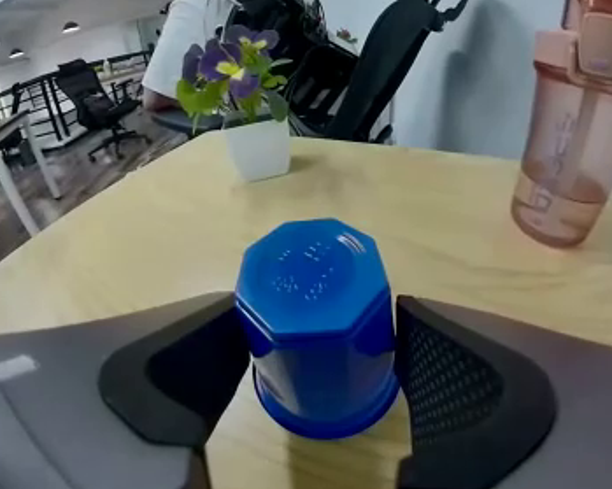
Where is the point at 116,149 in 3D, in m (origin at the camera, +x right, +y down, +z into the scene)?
(-1.899, -0.818, 2.204)

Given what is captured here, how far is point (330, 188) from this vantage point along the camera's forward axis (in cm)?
25.5

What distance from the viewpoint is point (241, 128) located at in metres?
0.23

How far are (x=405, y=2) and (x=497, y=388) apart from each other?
1.805ft

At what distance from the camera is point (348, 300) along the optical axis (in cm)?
7.7

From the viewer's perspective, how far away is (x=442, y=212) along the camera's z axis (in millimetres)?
207

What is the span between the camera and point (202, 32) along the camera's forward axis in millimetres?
461

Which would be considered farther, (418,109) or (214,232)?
(418,109)

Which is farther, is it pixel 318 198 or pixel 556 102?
pixel 318 198

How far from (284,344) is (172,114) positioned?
691 mm

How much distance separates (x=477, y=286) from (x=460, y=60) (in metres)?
0.77

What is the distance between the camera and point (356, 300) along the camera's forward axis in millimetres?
77

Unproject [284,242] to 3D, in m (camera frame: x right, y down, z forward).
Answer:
(-0.007, 0.000, 0.092)

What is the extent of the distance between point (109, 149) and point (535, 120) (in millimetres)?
3293

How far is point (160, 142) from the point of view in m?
2.36

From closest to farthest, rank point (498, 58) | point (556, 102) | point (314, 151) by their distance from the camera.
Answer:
point (556, 102), point (314, 151), point (498, 58)

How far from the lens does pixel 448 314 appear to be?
0.08 metres

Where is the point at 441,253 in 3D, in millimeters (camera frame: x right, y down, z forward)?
(96, 10, 179)

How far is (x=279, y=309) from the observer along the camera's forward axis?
7.8cm

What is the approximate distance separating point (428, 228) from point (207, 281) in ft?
0.56

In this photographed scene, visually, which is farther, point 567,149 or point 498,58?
point 498,58

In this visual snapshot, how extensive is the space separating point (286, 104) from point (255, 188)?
94 mm

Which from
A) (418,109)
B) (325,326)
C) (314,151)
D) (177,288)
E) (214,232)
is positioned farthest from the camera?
(418,109)
